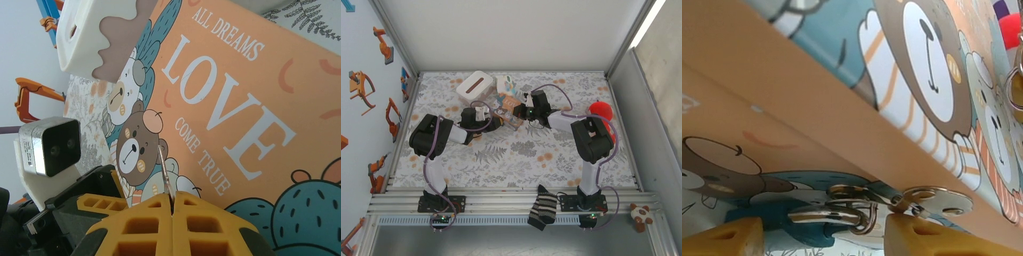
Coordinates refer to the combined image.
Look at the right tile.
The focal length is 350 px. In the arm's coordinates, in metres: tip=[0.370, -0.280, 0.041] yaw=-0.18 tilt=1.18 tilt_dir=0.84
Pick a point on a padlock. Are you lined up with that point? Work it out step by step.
Padlock: at (816, 233)
Where the gripper would land if lowered straight down: (824, 232)
Offset right in the picture ≈ 0.003 m
Offset up in the picture ≈ 0.000 m
Picture right, in the arm's axes = (cos(yaw), sin(yaw)) = (cos(-0.18), sin(-0.18)) = (0.984, -0.179)
Picture up, in the arm's axes = (-sin(yaw), cos(yaw)) = (0.179, 0.984)
Move = offset right * picture right + offset up * picture up = 0.003 * (0.984, -0.179) + 0.000 * (0.179, 0.984) = (0.003, -0.001) m
New position = tip + move = (0.370, -0.280) + (0.003, -0.001) = (0.373, -0.281) m
Distance to move = sqrt(0.003^2 + (-0.001)^2) = 0.003 m
Lined up (within 0.02 m)? 0.003 < 0.02, so yes
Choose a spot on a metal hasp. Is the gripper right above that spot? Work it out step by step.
Metal hasp: at (935, 201)
Where the gripper would land if lowered straight down: (824, 232)
Offset right in the picture ≈ -0.003 m
Offset up in the picture ≈ 0.004 m
Picture right, in the arm's axes = (cos(yaw), sin(yaw)) = (cos(-0.18), sin(-0.18)) = (0.984, -0.179)
Picture up, in the arm's axes = (-sin(yaw), cos(yaw)) = (0.179, 0.984)
Move = offset right * picture right + offset up * picture up = -0.003 * (0.984, -0.179) + 0.004 * (0.179, 0.984) = (-0.002, 0.004) m
New position = tip + move = (0.370, -0.280) + (-0.002, 0.004) = (0.368, -0.276) m
Distance to move = sqrt((-0.002)^2 + 0.004^2) = 0.004 m
Lined up (within 0.02 m)? 0.004 < 0.02, so yes
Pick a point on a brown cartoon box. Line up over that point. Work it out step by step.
Brown cartoon box: at (716, 59)
Where the gripper would land if lowered straight down: (824, 232)
Offset right in the picture ≈ -0.058 m
Offset up in the picture ≈ 0.012 m
Picture right, in the arm's axes = (cos(yaw), sin(yaw)) = (cos(-0.18), sin(-0.18)) = (0.984, -0.179)
Picture up, in the arm's axes = (-sin(yaw), cos(yaw)) = (0.179, 0.984)
Move = offset right * picture right + offset up * picture up = -0.058 * (0.984, -0.179) + 0.012 * (0.179, 0.984) = (-0.055, 0.022) m
New position = tip + move = (0.370, -0.280) + (-0.055, 0.022) = (0.315, -0.258) m
Distance to move = sqrt((-0.055)^2 + 0.022^2) = 0.059 m
Lined up already (within 0.02 m)? 0.059 >= 0.02, so no
